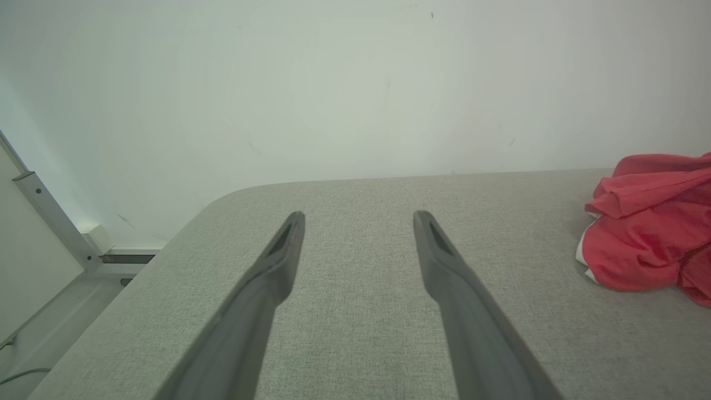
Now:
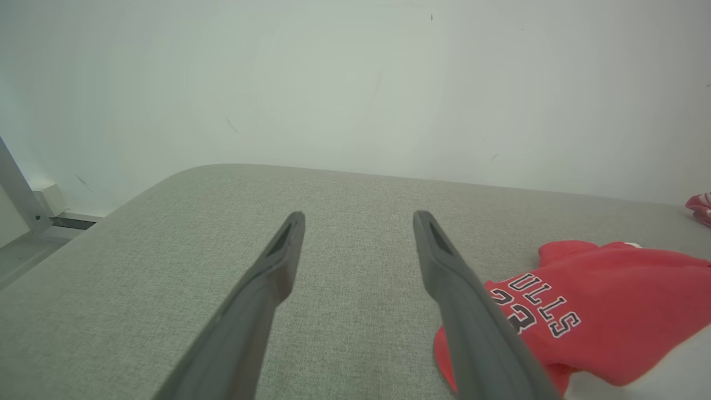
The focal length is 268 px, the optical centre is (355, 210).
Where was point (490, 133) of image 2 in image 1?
[505, 118]
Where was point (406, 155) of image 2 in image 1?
[424, 152]
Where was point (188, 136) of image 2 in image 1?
[215, 164]
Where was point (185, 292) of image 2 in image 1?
hidden
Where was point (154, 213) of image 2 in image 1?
[204, 244]
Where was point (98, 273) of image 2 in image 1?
[169, 307]
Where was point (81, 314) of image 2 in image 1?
[165, 346]
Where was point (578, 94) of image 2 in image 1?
[591, 66]
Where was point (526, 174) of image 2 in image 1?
[547, 154]
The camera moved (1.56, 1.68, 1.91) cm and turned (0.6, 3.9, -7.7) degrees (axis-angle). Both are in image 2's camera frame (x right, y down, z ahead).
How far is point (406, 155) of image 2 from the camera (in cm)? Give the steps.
In image 1: (424, 152)
Lens distortion: small
Without the rotation = (424, 152) rotated by (-0.6, -3.9, 7.7) degrees = (412, 164)
Shift in y = 164 - 155 = 9 px, too small to triangulate
Estimated depth: about 59.1 cm
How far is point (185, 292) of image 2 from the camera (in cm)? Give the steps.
In image 1: hidden, so can't triangulate
Estimated depth: about 22.0 cm
